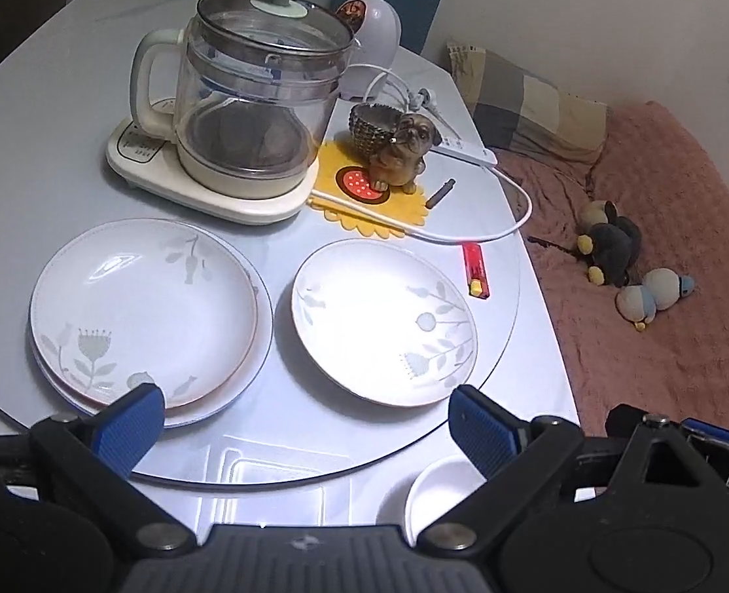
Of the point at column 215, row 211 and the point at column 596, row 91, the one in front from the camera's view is the point at column 215, row 211.
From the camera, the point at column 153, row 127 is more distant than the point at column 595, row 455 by 36.0 centimeters.
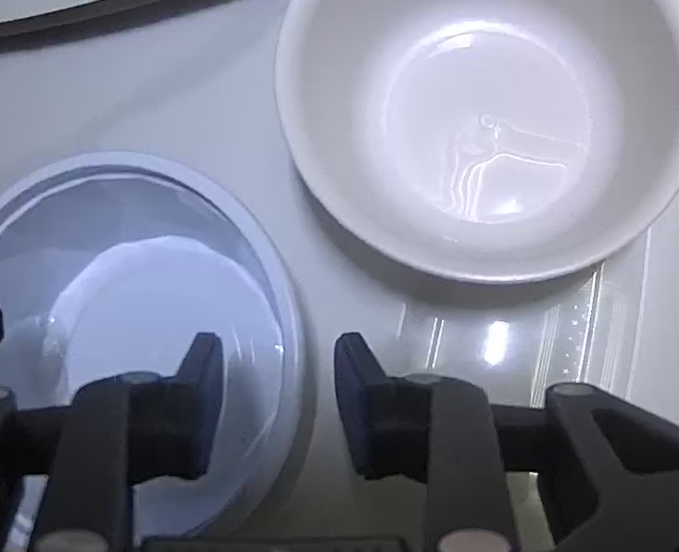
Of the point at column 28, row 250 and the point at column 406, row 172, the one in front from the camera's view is the point at column 28, row 250.
